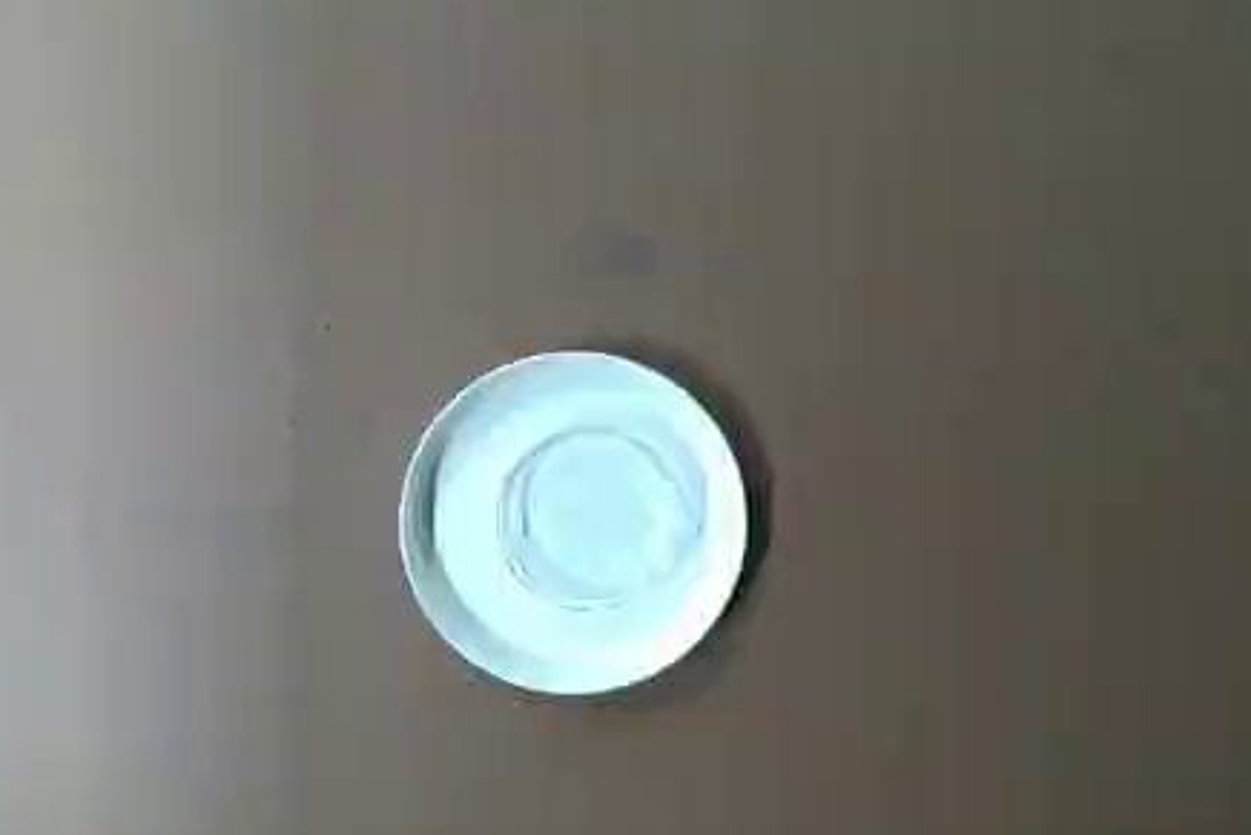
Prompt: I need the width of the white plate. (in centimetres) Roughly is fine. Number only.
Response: 19

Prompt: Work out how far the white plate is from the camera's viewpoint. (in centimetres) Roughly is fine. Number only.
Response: 61

